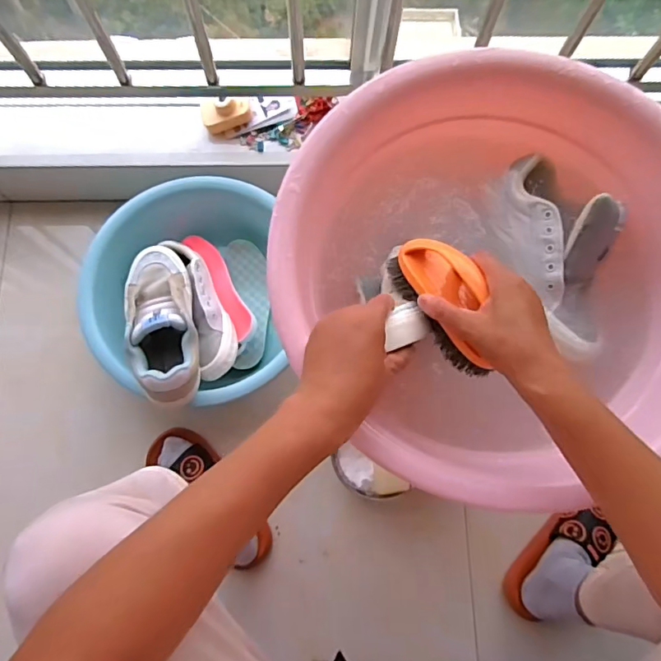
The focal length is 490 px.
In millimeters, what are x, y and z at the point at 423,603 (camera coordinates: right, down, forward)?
(146, 428, 773)

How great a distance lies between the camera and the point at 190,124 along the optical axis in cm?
82.7

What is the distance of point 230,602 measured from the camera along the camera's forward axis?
76.2 centimetres

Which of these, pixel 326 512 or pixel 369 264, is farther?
pixel 326 512

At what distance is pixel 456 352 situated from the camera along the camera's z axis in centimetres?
44.2

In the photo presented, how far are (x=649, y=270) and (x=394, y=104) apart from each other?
0.337m

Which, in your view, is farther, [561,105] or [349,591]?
[349,591]

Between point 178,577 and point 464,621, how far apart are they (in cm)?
63.1

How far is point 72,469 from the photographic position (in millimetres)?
838

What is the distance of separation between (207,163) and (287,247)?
47.3 cm

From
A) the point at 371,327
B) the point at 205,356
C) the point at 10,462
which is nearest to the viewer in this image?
the point at 371,327

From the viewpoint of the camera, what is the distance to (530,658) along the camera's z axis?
2.410 feet

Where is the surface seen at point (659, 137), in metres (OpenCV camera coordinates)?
(0.341, -0.200, 0.511)

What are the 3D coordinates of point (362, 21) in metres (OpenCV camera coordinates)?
(0.047, -0.458, 0.733)

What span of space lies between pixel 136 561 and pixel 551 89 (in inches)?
22.86

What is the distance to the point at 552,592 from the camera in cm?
67.9

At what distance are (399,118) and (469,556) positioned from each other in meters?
0.656

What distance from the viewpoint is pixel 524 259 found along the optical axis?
1.819 feet

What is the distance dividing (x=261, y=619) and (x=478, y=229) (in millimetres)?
653

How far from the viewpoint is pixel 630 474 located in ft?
1.123

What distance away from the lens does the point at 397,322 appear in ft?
1.403

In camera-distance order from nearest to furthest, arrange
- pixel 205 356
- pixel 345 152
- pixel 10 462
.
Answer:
1. pixel 345 152
2. pixel 205 356
3. pixel 10 462

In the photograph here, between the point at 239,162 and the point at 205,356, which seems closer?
the point at 205,356
